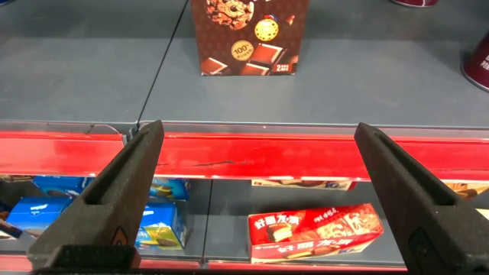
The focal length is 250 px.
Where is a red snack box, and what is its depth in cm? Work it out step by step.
Location: (293, 235)
Endpoints: (249, 239), (382, 227)
Size in the image = √((382 - 249)² + (239 - 227)²) = 134 px
True size ≈ 25.1 cm
Depth = focal length × true size / size in the image = 250 × 25.1 / 134 = 46.8 cm
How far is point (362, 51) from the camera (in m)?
0.348
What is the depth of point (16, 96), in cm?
29.9
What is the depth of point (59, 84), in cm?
31.1
